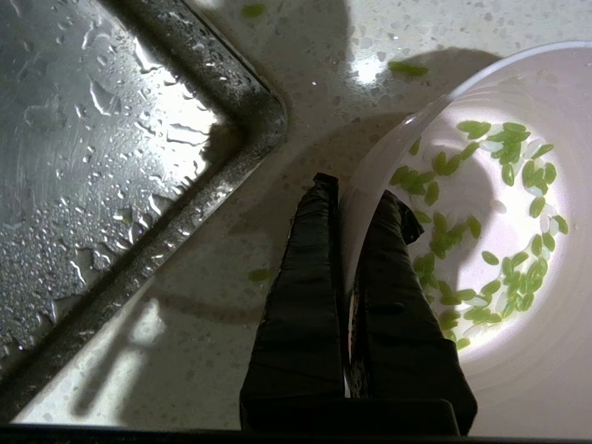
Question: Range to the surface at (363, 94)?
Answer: It's about 18.5 centimeters away.

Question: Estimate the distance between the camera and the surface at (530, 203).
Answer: Maybe 18.4 centimeters.

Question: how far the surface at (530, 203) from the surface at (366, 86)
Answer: I'd say 9.3 centimeters.

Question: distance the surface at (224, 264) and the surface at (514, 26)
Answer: That's roughly 17.8 centimeters.

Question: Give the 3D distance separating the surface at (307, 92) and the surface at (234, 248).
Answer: Best guess: 7.9 centimeters.

